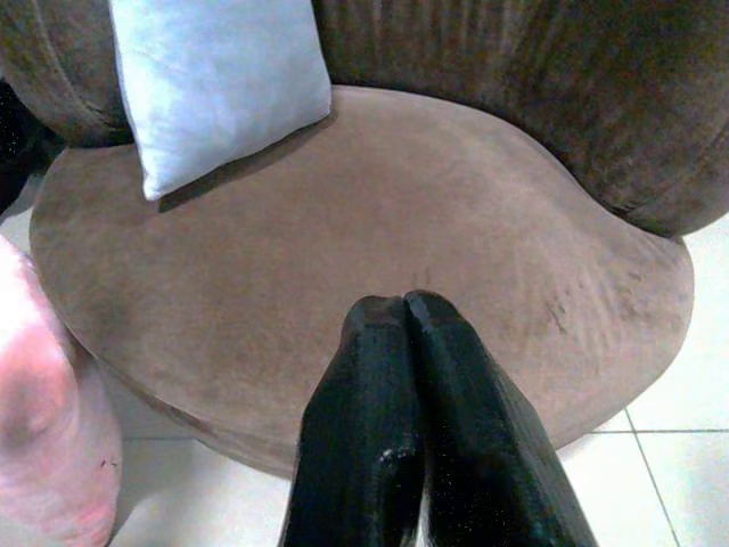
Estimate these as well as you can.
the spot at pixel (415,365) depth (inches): 2.9
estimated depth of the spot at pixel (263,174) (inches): 20.0
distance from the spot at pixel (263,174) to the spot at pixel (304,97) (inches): 3.9
